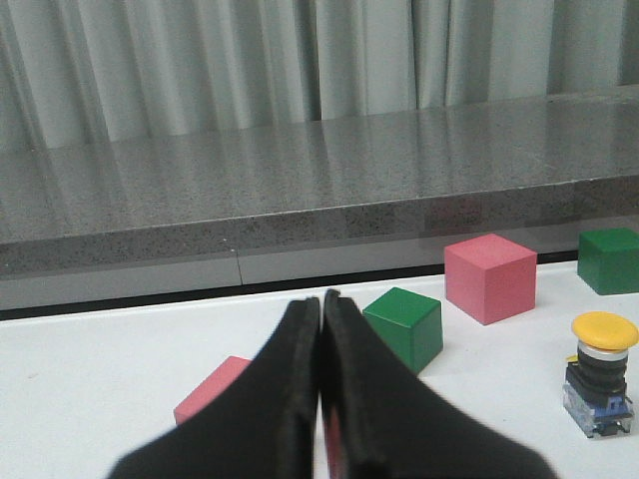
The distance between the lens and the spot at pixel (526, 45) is 44.4 inches.
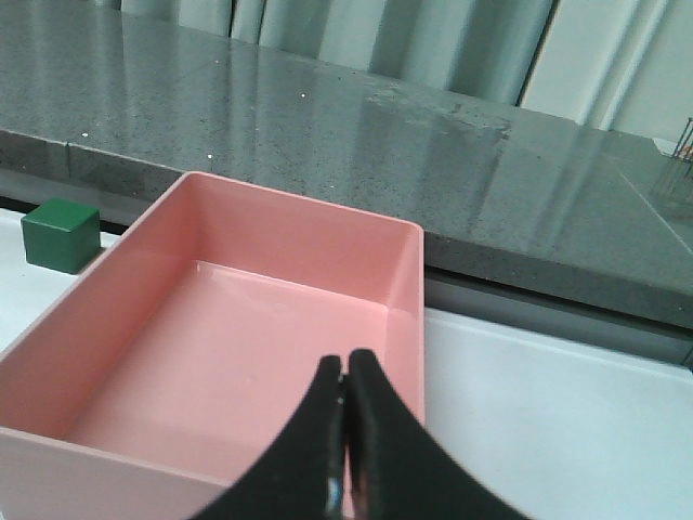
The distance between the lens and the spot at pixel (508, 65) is 43.4 inches.
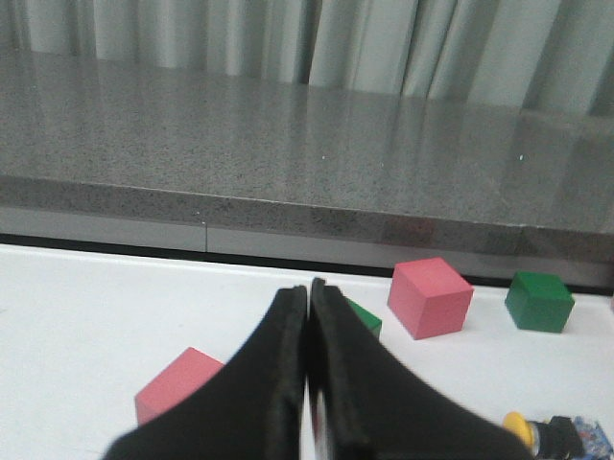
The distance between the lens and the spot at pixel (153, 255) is 23.6 inches.
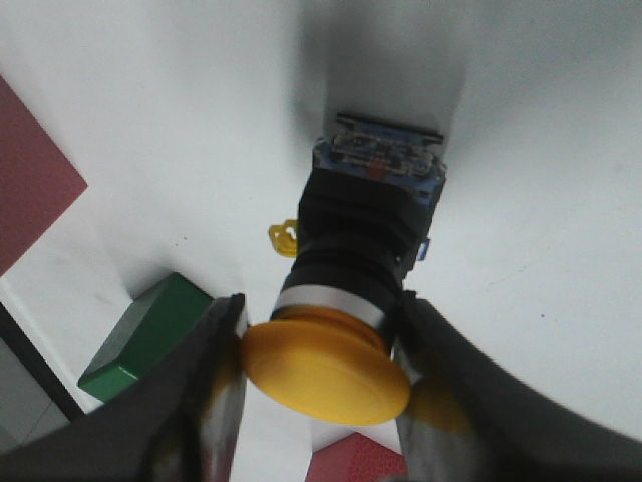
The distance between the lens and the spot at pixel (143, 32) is 5.7 inches.
